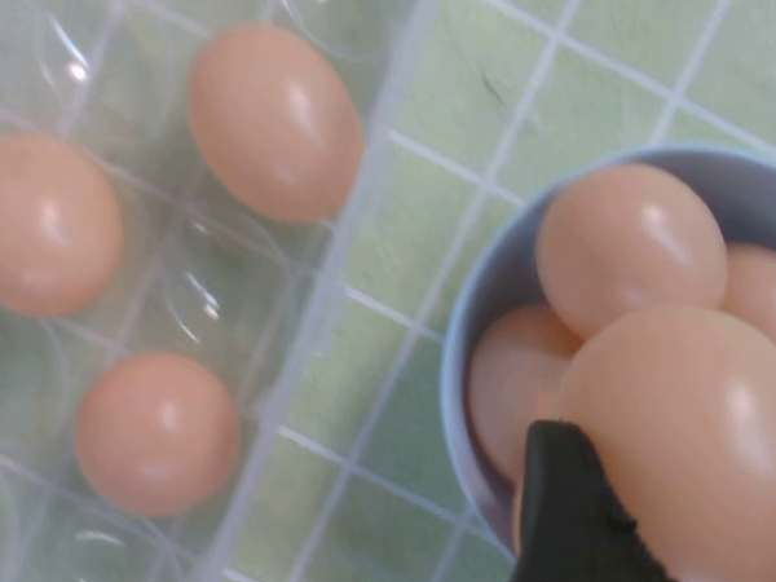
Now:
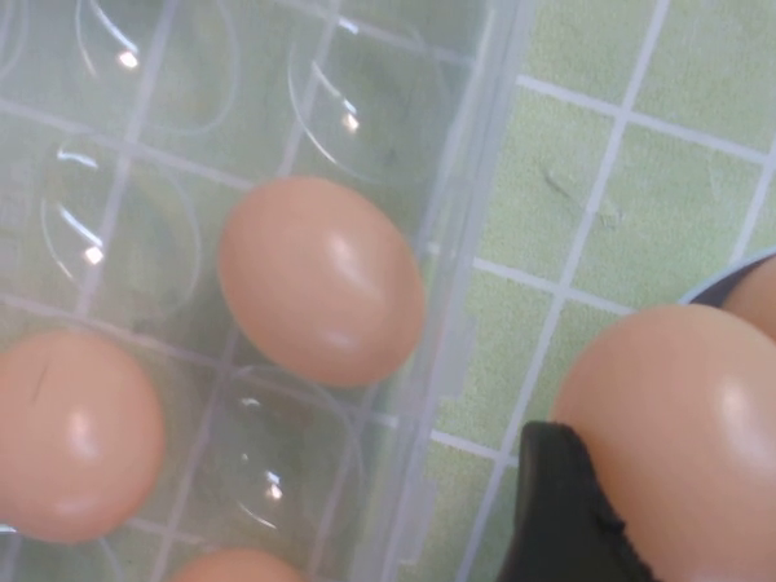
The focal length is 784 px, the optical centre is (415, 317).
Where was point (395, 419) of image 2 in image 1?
[325, 273]
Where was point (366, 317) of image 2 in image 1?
[310, 156]
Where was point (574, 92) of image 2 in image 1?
[520, 11]
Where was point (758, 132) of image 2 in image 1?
[668, 71]
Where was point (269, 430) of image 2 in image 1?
[214, 266]
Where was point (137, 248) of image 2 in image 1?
[119, 86]
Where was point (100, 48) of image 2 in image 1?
out of view
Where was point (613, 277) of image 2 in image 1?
[529, 177]
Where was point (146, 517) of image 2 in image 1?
[94, 328]
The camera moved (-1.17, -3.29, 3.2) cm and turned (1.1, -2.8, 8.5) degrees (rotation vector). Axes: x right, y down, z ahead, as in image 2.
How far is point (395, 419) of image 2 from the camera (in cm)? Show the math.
Match in image 1: (325, 273)
Lens distortion: small
Without the rotation = (325, 273) rotated by (-1.1, 2.8, -8.5) degrees = (359, 299)
Disparity in y = 299 - 419 = -120 px
Pixels from centre = 299 - 317 = -18 px
Depth = (focal length · move down - pixels from centre · move ahead) / disparity = (784 · (-3.29) - (-18) · 3.2) / (-120) = (-2579.36 - (-57.6)) / (-120) = -2521.76 / (-120) = 21.0 cm
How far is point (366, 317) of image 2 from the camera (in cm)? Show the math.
Match in image 1: (310, 156)
Lens distortion: small
Without the rotation = (310, 156) rotated by (-1.1, 2.8, -8.5) degrees = (328, 187)
Disparity in y = 187 - 317 = -130 px
Pixels from centre = 187 - 317 = -130 px
Depth = (focal length · move down - pixels from centre · move ahead) / disparity = (784 · (-3.29) - (-130) · 3.2) / (-130) = (-2579.36 - (-416)) / (-130) = -2163.36 / (-130) = 16.6 cm
